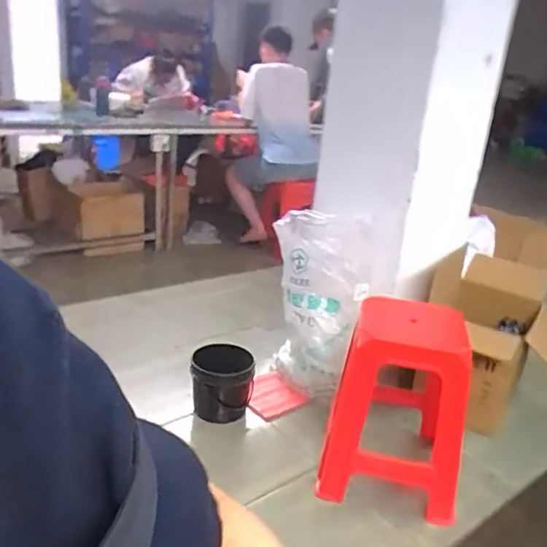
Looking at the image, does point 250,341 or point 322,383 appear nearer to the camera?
point 322,383

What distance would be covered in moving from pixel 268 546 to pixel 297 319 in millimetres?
1560

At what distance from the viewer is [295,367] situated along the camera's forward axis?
1.87m

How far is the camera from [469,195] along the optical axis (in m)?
2.44

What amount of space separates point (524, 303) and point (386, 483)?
912 mm

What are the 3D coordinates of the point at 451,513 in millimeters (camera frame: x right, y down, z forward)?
(435, 588, 1341)

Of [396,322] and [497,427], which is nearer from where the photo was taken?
[396,322]

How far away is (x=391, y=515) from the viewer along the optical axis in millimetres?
1384

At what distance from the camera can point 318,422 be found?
5.280ft

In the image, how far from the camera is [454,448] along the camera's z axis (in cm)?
132.1

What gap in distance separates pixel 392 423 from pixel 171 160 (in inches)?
71.90

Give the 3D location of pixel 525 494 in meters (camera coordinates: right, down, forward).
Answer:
(0.688, 0.603, 1.496)

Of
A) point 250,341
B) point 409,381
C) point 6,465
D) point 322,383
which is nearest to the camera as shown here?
point 6,465

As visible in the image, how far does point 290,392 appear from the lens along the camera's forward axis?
1788 millimetres

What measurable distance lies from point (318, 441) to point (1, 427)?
143.4 cm

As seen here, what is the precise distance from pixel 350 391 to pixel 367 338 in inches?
6.38

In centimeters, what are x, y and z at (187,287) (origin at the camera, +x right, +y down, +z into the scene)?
(-41.5, 6.9, 265.3)

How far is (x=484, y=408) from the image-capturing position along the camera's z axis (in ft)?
5.86

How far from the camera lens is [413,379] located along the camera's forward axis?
159.4 centimetres

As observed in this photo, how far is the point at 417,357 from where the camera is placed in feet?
4.16

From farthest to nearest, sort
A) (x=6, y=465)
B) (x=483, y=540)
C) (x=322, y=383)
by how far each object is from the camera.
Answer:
1. (x=322, y=383)
2. (x=483, y=540)
3. (x=6, y=465)

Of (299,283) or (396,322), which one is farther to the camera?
(299,283)

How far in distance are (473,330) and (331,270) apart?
1.552 feet
